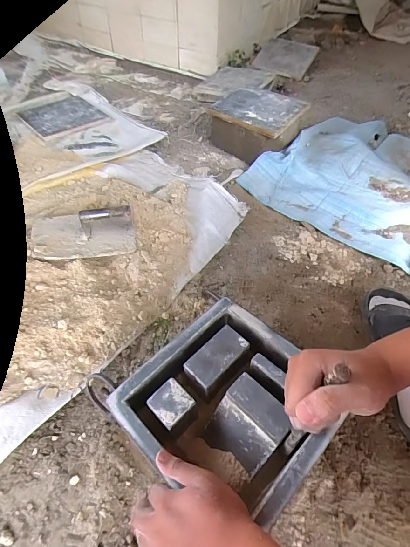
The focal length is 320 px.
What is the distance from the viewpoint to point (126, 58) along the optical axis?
4.721ft

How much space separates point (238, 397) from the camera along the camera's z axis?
42.2cm

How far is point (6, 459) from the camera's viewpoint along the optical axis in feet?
1.57

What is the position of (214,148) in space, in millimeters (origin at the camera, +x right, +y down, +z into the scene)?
(31, -405, 1029)

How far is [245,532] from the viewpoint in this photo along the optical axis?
292 mm

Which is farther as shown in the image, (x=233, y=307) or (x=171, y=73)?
(x=171, y=73)

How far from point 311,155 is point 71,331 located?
855mm

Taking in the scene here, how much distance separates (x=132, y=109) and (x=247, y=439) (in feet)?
3.84

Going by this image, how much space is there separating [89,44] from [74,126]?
69.8 centimetres

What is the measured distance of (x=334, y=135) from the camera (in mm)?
1079

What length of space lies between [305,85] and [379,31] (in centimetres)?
115.7

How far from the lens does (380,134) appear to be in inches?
42.75

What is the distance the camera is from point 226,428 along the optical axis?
437 mm

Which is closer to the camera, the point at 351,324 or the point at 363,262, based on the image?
the point at 351,324

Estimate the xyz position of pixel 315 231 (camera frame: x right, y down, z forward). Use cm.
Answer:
(27.7, -10.5, 79.7)

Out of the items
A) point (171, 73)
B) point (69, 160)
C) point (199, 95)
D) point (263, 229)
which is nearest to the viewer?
point (263, 229)

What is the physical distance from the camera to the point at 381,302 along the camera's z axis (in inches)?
24.18

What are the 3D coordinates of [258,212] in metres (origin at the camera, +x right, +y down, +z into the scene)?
(0.146, -0.166, 0.867)

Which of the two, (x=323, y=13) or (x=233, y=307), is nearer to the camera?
(x=233, y=307)

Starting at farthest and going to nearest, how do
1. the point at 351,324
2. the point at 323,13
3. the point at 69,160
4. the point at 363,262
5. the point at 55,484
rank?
the point at 323,13 → the point at 69,160 → the point at 363,262 → the point at 351,324 → the point at 55,484

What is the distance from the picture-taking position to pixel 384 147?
3.471ft

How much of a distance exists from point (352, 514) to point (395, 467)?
100 millimetres

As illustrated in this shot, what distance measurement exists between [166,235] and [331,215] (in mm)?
443
